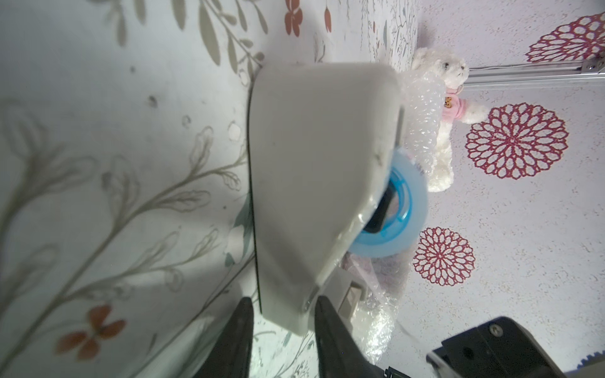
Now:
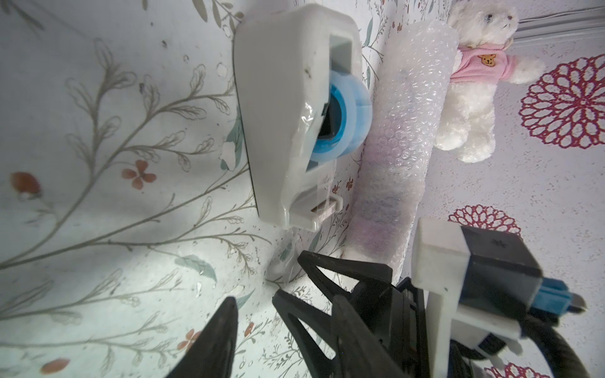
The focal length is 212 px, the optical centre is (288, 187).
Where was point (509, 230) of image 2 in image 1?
[463, 250]
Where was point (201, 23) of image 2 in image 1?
[211, 68]
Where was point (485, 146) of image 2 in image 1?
[446, 178]
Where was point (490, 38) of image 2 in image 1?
[447, 83]
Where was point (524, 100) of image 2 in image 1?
[468, 136]
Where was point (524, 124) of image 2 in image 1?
[469, 156]
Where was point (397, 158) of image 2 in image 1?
hidden
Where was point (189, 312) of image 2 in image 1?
out of view
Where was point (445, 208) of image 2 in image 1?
hidden
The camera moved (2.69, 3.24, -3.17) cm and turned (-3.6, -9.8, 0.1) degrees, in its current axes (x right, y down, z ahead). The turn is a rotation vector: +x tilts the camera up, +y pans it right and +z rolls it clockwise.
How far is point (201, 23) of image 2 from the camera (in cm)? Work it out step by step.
Same point in image 1: (211, 68)
Lens distortion: small, but non-square pixels can throw off triangulation
Estimated depth ≈ 9.7 cm
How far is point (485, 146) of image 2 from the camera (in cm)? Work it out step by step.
Same point in image 1: (446, 178)
Lens distortion: small
Without the rotation = (446, 178) rotated by (3.6, 9.8, -0.1) degrees = (512, 162)
Disparity in x = 512 - 485 = 27 px
Pixels from centre = 512 - 288 = 224 px
Depth = (focal length * move right - pixels from centre * move ahead) / disparity = (212 * 2.69 - 224 * (-3.17)) / 27 = (570.28 - (-710.08)) / 27 = 1280.36 / 27 = 47.4 cm
